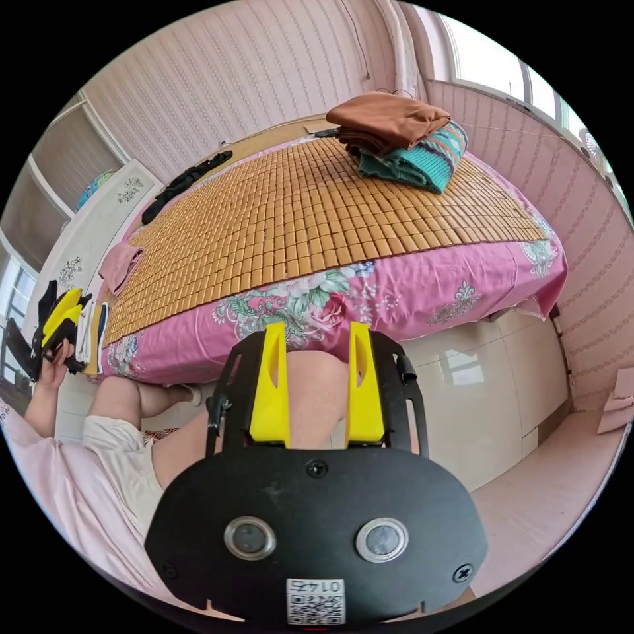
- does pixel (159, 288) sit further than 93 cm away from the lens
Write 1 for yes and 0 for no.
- 0
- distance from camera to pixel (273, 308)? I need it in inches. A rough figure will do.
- Its depth is about 12 in.
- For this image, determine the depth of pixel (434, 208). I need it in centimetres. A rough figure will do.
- The depth is 30 cm.
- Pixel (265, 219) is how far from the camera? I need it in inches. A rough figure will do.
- 16 in.
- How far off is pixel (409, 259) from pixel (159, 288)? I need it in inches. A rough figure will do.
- 25 in or so.
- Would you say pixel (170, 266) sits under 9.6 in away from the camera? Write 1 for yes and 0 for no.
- 0
